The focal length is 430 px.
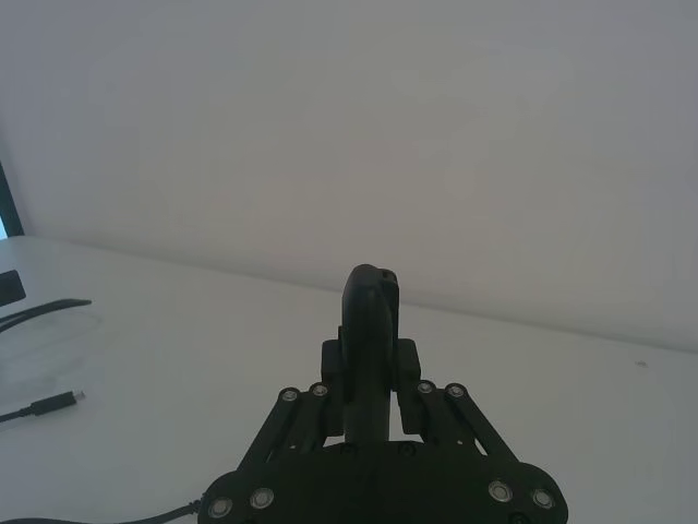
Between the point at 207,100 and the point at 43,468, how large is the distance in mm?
403

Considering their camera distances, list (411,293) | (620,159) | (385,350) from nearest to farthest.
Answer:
(385,350), (620,159), (411,293)

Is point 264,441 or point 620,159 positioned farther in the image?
point 620,159

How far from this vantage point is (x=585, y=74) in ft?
1.256

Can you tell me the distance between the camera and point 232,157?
0.532 metres

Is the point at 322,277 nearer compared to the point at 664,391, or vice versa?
the point at 664,391

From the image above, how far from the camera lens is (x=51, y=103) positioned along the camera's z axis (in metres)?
0.586

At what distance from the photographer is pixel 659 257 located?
0.426 m

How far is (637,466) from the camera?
308 mm

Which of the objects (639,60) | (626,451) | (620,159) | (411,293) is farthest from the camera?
(411,293)

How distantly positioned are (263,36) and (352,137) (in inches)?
5.63

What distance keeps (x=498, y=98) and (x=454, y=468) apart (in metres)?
0.390

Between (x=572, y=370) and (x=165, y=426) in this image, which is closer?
(x=165, y=426)

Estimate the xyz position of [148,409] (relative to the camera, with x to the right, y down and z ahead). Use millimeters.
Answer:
(-160, 117, 336)

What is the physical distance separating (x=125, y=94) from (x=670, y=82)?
1.945 ft

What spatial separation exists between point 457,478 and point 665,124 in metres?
0.416

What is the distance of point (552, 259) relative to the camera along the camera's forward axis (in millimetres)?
459

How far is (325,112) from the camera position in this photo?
1.550ft

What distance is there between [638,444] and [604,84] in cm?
30.5

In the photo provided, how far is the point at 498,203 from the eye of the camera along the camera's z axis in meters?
0.453

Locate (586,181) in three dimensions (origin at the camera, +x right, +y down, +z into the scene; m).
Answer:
(0.231, -0.079, 0.419)

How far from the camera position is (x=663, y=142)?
0.385 m

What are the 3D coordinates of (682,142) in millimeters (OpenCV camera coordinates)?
(297, -107, 381)
